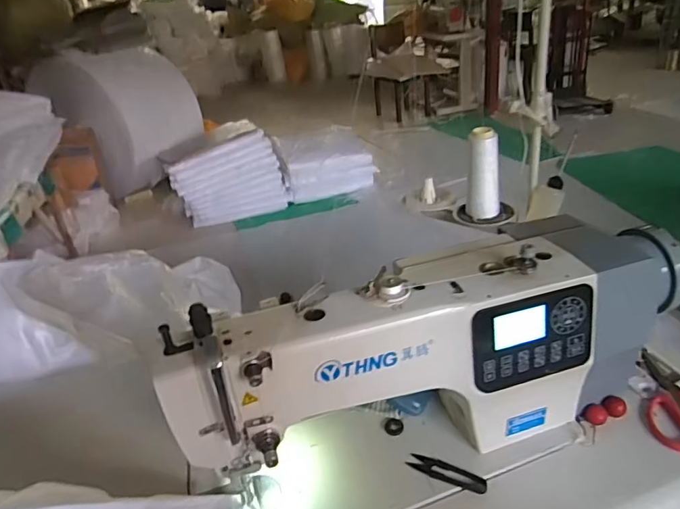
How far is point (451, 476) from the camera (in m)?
0.592
